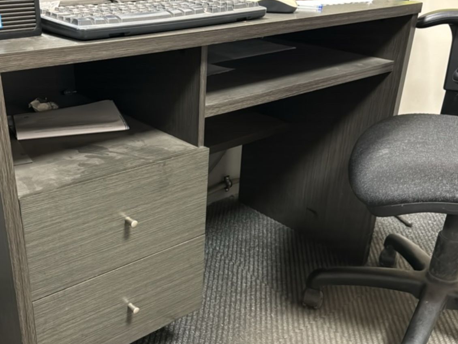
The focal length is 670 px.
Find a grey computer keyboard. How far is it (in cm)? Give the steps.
Pixel: (146, 16)
Endpoints: (43, 24), (264, 8)
Size in pixels = sqrt((264 - 43)^2 + (24 - 8)^2) = 222 px
Physical size: about 39.4 cm
Distance = focal length * physical size / size in pixels = 670 * 39.4 / 222 = 118.9 cm
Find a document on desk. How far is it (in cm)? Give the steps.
Pixel: (70, 120)
Endpoints: (14, 127), (121, 116)
Size in pixels = sqrt((121 - 14)^2 + (127 - 116)^2) = 108 px
Physical size: about 22.3 cm
Distance = focal length * physical size / size in pixels = 670 * 22.3 / 108 = 138.3 cm
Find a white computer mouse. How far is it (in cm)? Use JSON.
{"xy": [275, 2], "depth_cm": 142.9}
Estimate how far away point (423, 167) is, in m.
1.40
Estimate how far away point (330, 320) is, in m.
1.79
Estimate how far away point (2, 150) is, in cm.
107.5
